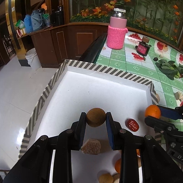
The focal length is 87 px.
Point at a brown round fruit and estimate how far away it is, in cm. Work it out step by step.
Location: (95, 117)
Edges: (96, 107), (96, 127)
Span in pixels = 127 - 107 = 20 px
Physical span ≈ 2.7 cm
Depth = focal length * physical span / span in pixels = 87 * 2.7 / 20 = 11.7 cm
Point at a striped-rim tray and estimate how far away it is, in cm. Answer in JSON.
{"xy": [108, 71], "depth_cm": 19.5}
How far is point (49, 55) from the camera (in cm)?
118.5
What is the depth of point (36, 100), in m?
1.001
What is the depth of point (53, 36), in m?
0.926
